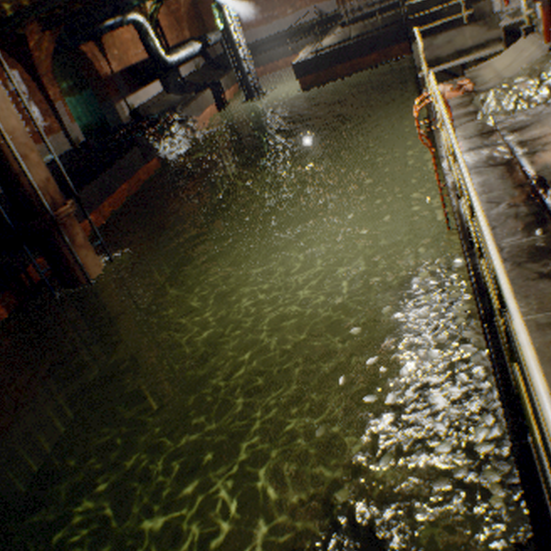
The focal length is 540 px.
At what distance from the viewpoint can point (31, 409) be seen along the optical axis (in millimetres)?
12130

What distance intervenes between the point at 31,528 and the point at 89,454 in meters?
2.04

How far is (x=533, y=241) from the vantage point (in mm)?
5196

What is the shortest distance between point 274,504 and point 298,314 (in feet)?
20.9

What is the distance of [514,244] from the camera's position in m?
5.26

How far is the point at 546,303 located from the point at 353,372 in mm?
8604

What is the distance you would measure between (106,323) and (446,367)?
7687mm

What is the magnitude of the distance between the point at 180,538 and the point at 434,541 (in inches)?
194

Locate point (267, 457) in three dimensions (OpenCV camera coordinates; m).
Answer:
(-0.16, 3.83, 11.19)

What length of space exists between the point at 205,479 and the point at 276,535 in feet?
7.23

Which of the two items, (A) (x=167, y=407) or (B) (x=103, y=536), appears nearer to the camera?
(B) (x=103, y=536)

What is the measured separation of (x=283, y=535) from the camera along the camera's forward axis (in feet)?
31.7

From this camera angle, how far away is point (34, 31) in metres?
16.8

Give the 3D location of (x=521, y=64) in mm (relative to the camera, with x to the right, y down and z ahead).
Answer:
(4427, -3786, 9800)

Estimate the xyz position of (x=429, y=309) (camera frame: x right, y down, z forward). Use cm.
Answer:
(371, 85, 1302)

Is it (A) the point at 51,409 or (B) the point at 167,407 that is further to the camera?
(B) the point at 167,407

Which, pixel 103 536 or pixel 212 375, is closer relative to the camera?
pixel 103 536

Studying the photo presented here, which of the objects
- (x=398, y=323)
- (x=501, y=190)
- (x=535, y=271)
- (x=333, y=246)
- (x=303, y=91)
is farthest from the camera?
(x=303, y=91)

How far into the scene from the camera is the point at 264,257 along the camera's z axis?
20.0m

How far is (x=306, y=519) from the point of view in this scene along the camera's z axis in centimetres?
976

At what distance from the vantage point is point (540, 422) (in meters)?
2.25

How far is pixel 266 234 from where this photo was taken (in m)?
22.0

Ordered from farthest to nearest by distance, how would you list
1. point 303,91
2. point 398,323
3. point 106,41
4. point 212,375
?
1. point 303,91
2. point 106,41
3. point 212,375
4. point 398,323
